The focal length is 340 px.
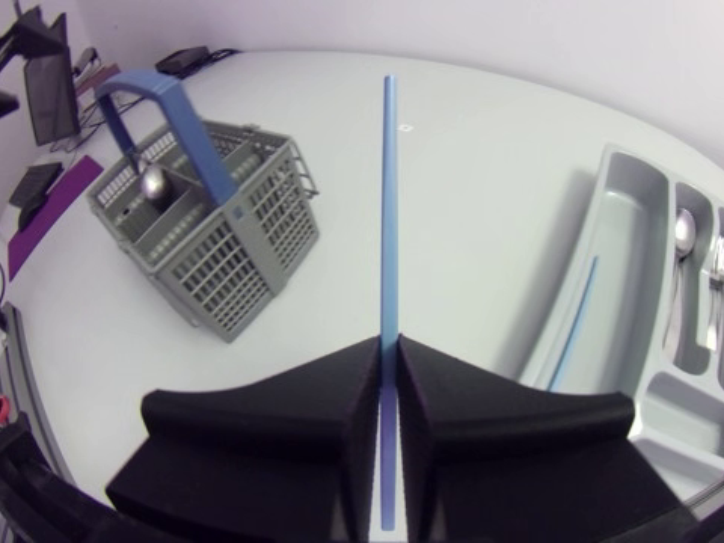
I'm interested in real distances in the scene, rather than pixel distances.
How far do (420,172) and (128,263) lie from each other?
0.395m

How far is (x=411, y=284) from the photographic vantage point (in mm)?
299

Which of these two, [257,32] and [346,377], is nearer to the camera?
[346,377]

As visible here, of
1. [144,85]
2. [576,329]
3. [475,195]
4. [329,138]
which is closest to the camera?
[144,85]

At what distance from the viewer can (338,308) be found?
0.972ft

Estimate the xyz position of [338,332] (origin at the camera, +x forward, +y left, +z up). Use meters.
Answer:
(0.282, 0.020, -0.051)

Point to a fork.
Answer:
[720,263]

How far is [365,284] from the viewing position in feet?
1.005

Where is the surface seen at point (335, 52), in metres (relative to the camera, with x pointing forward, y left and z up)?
(0.701, 0.075, 0.523)

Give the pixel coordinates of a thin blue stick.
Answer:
[388, 213]

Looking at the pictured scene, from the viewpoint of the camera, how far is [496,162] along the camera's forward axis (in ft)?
1.234

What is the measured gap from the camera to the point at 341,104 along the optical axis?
1.694 feet

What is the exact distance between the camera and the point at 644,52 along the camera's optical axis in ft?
1.064

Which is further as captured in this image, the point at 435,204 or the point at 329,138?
the point at 329,138

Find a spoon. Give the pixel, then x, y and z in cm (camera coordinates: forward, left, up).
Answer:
[682, 233], at (24.5, -34.0, 3.6)

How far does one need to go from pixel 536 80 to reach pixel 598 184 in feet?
1.262

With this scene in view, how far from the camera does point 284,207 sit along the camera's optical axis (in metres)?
0.280

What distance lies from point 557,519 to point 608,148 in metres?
0.387

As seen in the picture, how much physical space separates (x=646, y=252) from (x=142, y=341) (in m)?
0.531

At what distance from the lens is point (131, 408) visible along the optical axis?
0.865ft
